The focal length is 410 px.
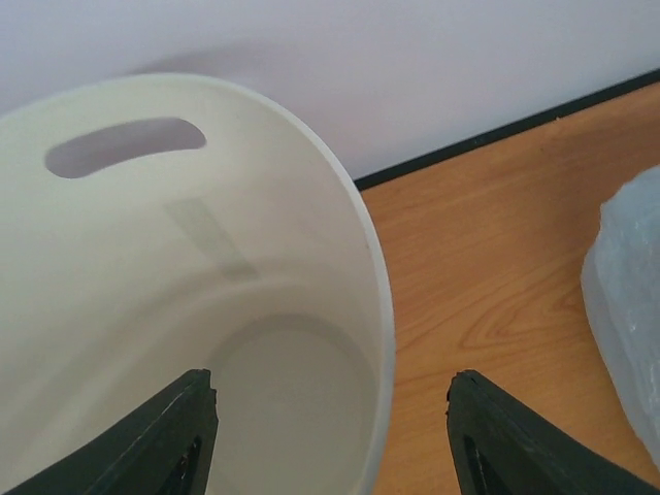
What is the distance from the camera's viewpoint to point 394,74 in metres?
0.364

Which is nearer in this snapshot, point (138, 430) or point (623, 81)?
point (138, 430)

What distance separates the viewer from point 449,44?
0.353 meters

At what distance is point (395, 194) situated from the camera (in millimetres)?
452

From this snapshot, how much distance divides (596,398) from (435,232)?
0.661ft

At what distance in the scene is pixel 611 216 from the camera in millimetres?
309

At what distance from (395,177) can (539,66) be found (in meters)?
0.184

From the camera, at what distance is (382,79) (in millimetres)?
366

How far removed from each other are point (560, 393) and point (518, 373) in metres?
0.035

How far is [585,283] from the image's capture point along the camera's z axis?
346 mm

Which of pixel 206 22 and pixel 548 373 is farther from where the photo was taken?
pixel 548 373

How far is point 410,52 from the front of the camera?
0.348 m

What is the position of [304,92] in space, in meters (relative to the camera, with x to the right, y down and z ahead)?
(-0.019, -0.137, 0.352)

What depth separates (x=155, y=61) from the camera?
288mm

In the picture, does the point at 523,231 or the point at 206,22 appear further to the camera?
the point at 523,231

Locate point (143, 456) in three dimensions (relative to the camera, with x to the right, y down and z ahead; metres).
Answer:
(-0.028, 0.032, 0.061)

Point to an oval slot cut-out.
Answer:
(124, 146)

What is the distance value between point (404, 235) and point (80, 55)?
31.7 cm
